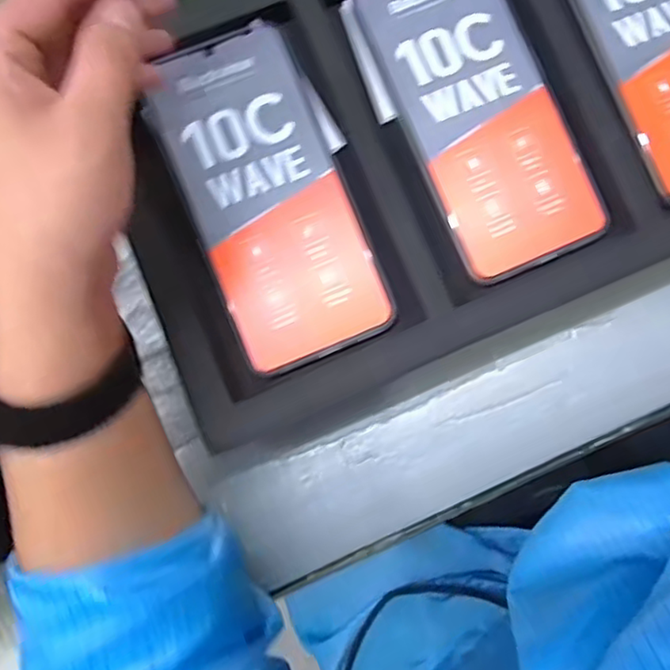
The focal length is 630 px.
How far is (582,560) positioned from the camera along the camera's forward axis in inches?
12.62

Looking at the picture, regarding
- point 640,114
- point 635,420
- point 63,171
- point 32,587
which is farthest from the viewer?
point 635,420

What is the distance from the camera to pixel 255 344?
0.322 m

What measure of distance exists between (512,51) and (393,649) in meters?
0.445

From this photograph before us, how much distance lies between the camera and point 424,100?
1.054 feet

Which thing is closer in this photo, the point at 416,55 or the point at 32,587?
the point at 32,587

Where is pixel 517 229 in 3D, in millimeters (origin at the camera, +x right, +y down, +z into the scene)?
(97, -56, 316)

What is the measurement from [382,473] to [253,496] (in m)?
0.081

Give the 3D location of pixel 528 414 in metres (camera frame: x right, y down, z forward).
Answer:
(0.127, 0.050, 0.400)

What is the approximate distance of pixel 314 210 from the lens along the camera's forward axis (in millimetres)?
323

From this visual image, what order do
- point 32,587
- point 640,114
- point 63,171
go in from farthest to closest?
1. point 640,114
2. point 32,587
3. point 63,171

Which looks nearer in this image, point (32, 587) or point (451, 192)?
point (32, 587)

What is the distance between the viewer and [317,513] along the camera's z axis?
404 millimetres

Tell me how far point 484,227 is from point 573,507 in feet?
0.518

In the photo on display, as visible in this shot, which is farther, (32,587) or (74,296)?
(32,587)

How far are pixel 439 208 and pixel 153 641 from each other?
0.235 metres

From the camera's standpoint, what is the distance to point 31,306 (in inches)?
8.65

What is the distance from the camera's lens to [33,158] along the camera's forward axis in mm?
207

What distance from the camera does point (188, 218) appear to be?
32.7 cm

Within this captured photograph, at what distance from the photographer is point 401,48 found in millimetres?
324

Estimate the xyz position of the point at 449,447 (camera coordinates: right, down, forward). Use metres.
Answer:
(0.075, 0.069, 0.400)

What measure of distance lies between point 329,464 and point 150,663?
151mm
